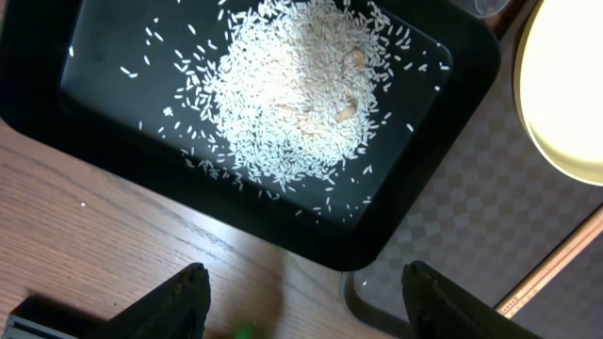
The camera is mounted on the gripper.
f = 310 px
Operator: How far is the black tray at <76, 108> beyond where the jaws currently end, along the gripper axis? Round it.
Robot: about 15 cm
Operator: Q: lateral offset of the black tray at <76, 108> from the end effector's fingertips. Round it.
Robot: left 17 cm
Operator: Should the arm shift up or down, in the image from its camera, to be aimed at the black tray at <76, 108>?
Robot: up
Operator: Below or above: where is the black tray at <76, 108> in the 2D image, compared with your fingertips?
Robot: above
